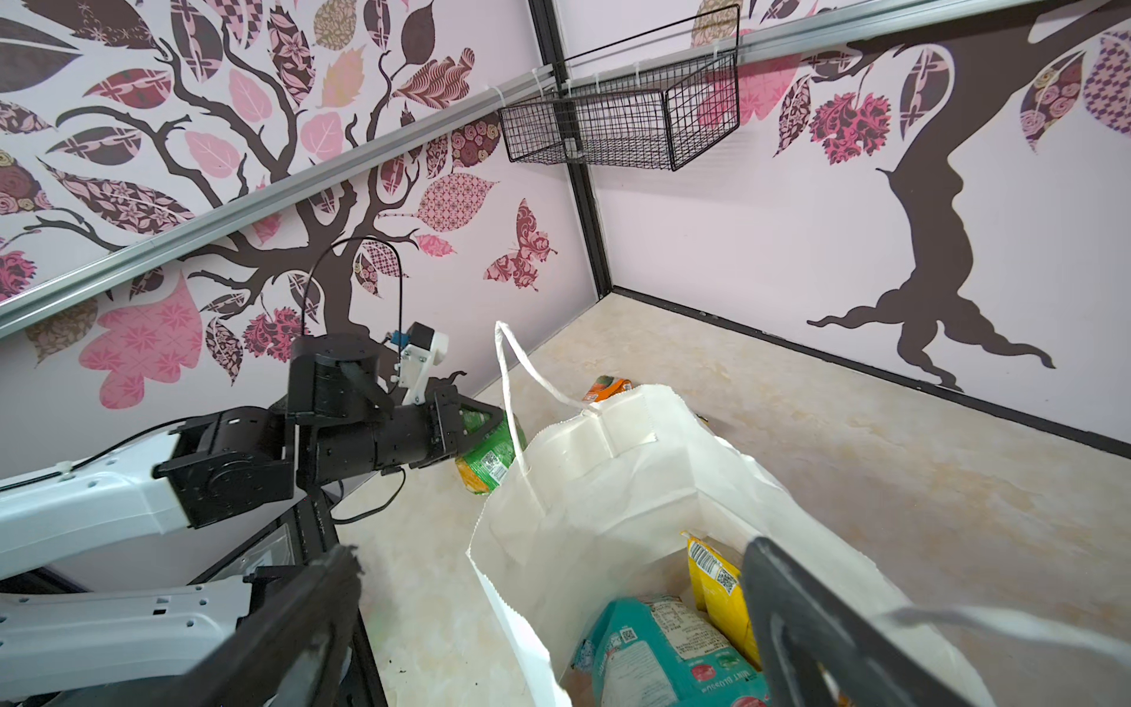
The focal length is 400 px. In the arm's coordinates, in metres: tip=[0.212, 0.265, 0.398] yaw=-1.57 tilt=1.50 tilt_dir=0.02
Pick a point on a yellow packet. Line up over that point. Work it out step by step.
Yellow packet: at (714, 588)
Spot straight below the gripper: below the image
Error right in the image ≈ 0.070 m
Error up in the image ≈ 0.134 m
Image right, in the arm's axes = (cos(yaw), sin(yaw)) = (cos(-1.57), sin(-1.57)) = (0.001, -1.000)
Image up, in the arm's axes = (-sin(yaw), cos(yaw)) = (1.000, 0.001)
Move = error right × image right + error up × image up = 0.070 × (0.001, -1.000) + 0.134 × (1.000, 0.001) = (0.134, -0.070) m
Goal = tip + move = (0.212, 0.265) + (0.134, -0.070) = (0.346, 0.195) m
Length of the move = √(0.134² + (-0.070)²) = 0.151 m
Lined up to begin with (within 0.02 m)? 0.151 ≥ 0.02, so no
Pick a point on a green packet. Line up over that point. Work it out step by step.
Green packet: at (490, 449)
Spot straight below the gripper: below the image
Error right in the image ≈ -0.133 m
Error up in the image ≈ 0.278 m
Image right, in the arm's axes = (cos(yaw), sin(yaw)) = (cos(-1.57), sin(-1.57)) = (0.001, -1.000)
Image up, in the arm's axes = (-sin(yaw), cos(yaw)) = (1.000, 0.001)
Move = error right × image right + error up × image up = -0.133 × (0.001, -1.000) + 0.278 × (1.000, 0.001) = (0.278, 0.133) m
Goal = tip + move = (0.212, 0.265) + (0.278, 0.133) = (0.490, 0.398) m
Length of the move = √(0.278² + 0.133²) = 0.308 m
Lined up to begin with (within 0.02 m)? 0.308 ≥ 0.02, so no
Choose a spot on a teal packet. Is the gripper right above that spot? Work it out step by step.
Teal packet: at (661, 655)
Spot straight below the gripper: below the image
Error right in the image ≈ 0.014 m
Error up in the image ≈ 0.094 m
Image right, in the arm's axes = (cos(yaw), sin(yaw)) = (cos(-1.57), sin(-1.57)) = (0.001, -1.000)
Image up, in the arm's axes = (-sin(yaw), cos(yaw)) = (1.000, 0.001)
Move = error right × image right + error up × image up = 0.014 × (0.001, -1.000) + 0.094 × (1.000, 0.001) = (0.094, -0.014) m
Goal = tip + move = (0.212, 0.265) + (0.094, -0.014) = (0.306, 0.251) m
Length of the move = √(0.094² + (-0.014)²) = 0.095 m
Lined up (within 0.02 m)? 0.095 ≥ 0.02, so no
